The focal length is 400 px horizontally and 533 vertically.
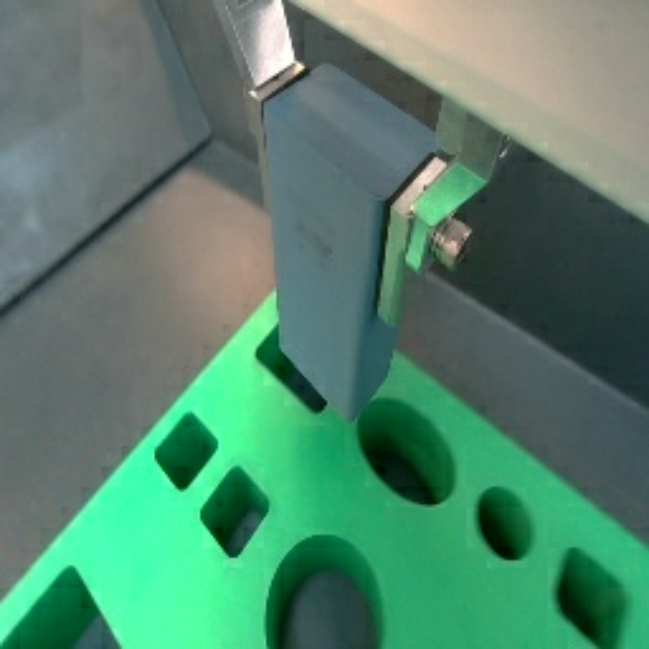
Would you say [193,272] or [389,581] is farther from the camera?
[193,272]

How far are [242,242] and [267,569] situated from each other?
0.23 meters

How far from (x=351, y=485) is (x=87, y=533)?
13.1cm

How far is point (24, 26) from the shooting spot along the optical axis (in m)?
0.35

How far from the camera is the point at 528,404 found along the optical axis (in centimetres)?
27.1

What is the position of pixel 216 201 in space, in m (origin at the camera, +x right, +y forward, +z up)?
(-0.099, 0.388, 0.091)

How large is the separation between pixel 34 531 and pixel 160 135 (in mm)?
296

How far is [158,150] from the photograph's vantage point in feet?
1.34

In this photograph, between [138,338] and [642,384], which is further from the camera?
[138,338]

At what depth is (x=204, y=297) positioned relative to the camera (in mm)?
328

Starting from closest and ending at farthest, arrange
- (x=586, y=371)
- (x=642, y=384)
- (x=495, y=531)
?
(x=495, y=531) → (x=642, y=384) → (x=586, y=371)

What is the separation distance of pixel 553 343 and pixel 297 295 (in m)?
0.22

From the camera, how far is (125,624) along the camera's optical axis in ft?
0.57

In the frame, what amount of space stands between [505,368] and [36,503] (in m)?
0.32

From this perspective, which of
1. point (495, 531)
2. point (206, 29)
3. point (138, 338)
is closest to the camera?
point (495, 531)

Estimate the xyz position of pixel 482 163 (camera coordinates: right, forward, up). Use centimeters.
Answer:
(4.2, 10.0, 3.1)

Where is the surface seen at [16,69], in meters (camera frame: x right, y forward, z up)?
(-0.267, 0.348, 0.170)

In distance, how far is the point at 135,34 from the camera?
1.319 feet

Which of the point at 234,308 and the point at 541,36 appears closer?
the point at 541,36

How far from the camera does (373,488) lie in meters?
0.20

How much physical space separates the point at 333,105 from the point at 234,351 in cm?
14.6

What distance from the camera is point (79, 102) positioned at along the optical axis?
373 mm

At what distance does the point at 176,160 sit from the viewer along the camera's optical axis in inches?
16.43
